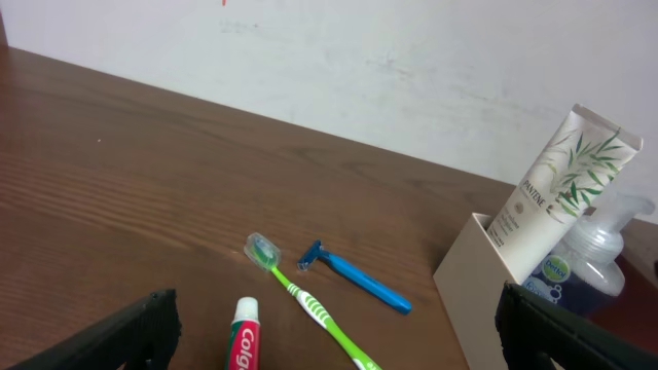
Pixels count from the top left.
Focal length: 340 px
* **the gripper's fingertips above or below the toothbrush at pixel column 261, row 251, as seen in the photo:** below
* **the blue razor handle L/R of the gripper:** right
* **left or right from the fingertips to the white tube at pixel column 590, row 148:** right
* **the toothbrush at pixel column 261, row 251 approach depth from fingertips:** 18 cm
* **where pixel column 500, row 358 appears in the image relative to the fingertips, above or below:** below
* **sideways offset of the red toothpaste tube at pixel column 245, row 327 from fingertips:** left 6 cm
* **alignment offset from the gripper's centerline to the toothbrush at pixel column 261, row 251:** left 7 cm, then down 12 cm
